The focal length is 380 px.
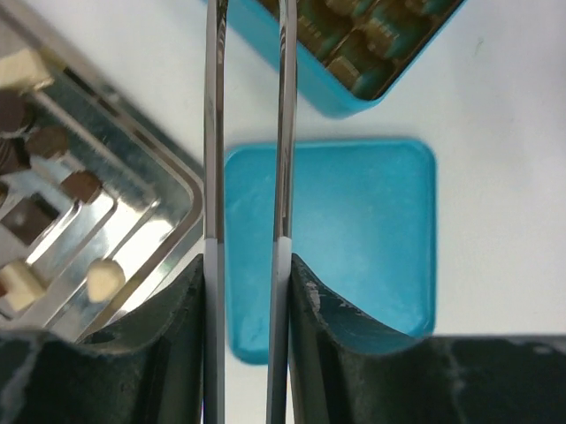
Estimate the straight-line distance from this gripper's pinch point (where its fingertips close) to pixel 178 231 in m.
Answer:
0.172

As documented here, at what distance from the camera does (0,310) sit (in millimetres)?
282

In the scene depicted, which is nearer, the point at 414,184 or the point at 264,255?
the point at 264,255

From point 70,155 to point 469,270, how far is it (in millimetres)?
360

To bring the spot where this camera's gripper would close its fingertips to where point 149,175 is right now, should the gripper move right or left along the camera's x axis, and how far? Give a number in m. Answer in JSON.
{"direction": "left", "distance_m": 0.093}

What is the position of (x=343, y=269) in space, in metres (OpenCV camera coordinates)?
(0.052, 0.050, 0.338)

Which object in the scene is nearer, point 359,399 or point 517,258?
point 359,399

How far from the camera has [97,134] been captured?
0.287 meters

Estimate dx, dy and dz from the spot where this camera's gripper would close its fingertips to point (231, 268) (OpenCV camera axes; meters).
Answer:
(-0.030, 0.028, 0.168)

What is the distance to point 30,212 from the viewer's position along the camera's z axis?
26.4 centimetres

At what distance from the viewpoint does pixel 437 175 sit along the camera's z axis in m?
0.350

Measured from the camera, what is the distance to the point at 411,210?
346 mm

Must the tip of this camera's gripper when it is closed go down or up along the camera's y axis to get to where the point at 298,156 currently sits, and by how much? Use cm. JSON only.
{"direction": "up", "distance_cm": 6.5}

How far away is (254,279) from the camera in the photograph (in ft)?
1.055

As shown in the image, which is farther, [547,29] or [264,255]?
[547,29]

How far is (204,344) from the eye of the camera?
11.0cm

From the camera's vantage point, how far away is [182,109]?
0.982ft

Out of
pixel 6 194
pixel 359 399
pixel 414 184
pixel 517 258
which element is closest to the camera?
pixel 359 399

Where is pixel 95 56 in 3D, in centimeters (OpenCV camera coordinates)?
(-14.4, -12.0, 28.2)

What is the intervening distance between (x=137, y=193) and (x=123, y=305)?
92mm

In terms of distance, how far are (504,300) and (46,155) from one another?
418 millimetres

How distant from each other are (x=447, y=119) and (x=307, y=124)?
12.8 cm

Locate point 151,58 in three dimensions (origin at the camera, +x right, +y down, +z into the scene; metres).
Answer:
(-0.103, -0.120, 0.291)

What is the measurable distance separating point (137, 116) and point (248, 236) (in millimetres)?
130

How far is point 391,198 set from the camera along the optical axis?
1.120 feet

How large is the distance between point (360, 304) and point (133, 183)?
0.718 feet

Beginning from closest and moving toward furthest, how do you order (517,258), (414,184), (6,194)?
(6,194) < (414,184) < (517,258)
